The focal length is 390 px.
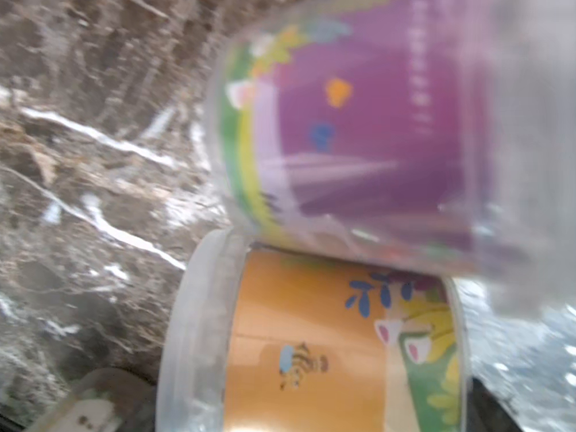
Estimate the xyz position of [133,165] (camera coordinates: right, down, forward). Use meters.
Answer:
(-0.063, -0.020, 0.164)

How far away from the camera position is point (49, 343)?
0.813 feet

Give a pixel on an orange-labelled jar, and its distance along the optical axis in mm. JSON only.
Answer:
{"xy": [320, 371], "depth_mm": 81}

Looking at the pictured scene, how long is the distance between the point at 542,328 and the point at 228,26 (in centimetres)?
13.6

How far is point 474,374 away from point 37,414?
0.964ft

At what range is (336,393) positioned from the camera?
0.08 meters

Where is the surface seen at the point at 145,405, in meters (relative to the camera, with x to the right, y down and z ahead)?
(-0.031, 0.039, 0.093)

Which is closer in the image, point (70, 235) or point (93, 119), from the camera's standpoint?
point (93, 119)

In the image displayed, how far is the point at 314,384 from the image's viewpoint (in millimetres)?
80

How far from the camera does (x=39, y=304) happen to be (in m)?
0.23

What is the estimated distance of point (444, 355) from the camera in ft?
0.27

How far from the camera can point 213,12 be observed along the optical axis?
0.404ft

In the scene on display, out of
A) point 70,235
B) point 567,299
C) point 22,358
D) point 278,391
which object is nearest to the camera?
point 278,391

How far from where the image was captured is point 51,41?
0.510 feet

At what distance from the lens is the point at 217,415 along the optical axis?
0.265 ft

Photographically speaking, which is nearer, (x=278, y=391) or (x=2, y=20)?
(x=278, y=391)

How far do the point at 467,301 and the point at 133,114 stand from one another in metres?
0.14

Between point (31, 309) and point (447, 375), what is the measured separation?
242 mm
